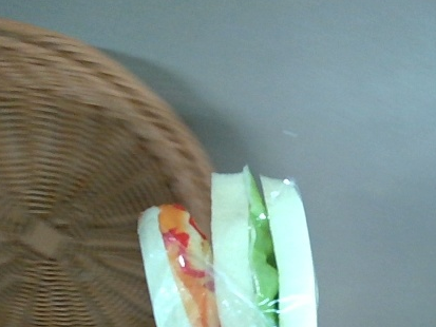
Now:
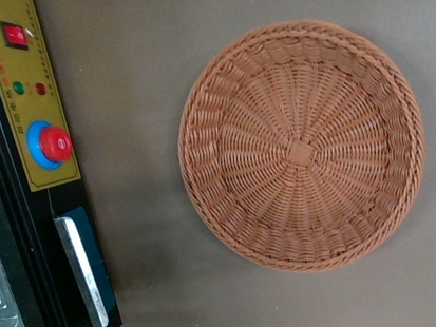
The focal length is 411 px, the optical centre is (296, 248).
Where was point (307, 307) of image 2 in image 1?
out of view
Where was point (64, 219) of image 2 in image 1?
out of view
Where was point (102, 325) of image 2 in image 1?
out of view
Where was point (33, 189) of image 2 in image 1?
out of view
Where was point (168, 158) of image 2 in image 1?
out of view
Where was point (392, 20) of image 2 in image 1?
[228, 76]
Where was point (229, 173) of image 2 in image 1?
out of view
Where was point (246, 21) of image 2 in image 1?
out of view
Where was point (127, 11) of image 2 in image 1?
out of view
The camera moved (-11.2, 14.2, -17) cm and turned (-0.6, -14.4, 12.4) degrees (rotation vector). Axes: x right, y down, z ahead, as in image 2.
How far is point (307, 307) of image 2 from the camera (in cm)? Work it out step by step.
Same point in image 1: out of view, so can't triangulate
Estimated depth ≈ 62.4 cm
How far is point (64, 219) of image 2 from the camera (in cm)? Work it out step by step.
Same point in image 1: out of view, so can't triangulate
Estimated depth ≈ 48.6 cm
